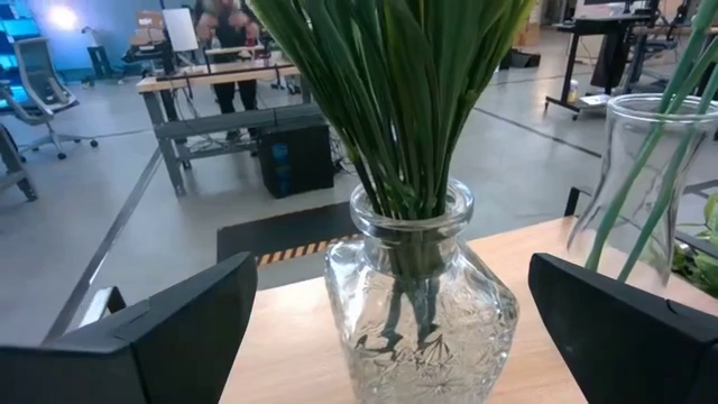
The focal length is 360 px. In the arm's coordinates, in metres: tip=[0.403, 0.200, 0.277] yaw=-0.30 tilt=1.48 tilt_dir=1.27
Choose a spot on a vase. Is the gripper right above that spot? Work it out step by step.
Vase: at (424, 309)
Spot straight below the gripper: (387, 350)
Gap right in the picture ≈ 0.014 m
Gap up in the picture ≈ 0.010 m
Picture right, in the arm's axes = (cos(yaw), sin(yaw)) = (cos(-0.30), sin(-0.30)) = (0.955, -0.296)
Picture up, in the arm's axes = (-sin(yaw), cos(yaw)) = (0.296, 0.955)
Move = gap right × picture right + gap up × picture up = 0.014 × (0.955, -0.296) + 0.010 × (0.296, 0.955) = (0.016, 0.005) m
Goal = tip + move = (0.403, 0.200) + (0.016, 0.005) = (0.419, 0.205) m
Length of the move = √(0.016² + 0.005²) = 0.017 m
Lined up (within 0.02 m)? 0.017 < 0.02, so yes
